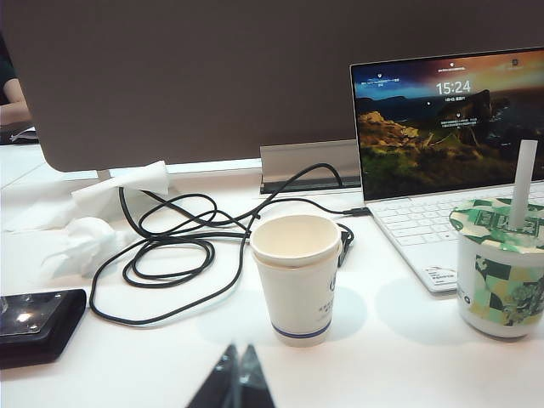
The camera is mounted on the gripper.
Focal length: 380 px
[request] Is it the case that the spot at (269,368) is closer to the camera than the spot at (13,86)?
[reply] yes
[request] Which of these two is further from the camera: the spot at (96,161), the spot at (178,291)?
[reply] the spot at (96,161)
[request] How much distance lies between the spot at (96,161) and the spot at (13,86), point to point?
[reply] 1.049 meters
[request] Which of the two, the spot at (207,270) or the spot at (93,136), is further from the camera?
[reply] the spot at (93,136)
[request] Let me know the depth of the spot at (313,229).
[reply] 0.339 meters
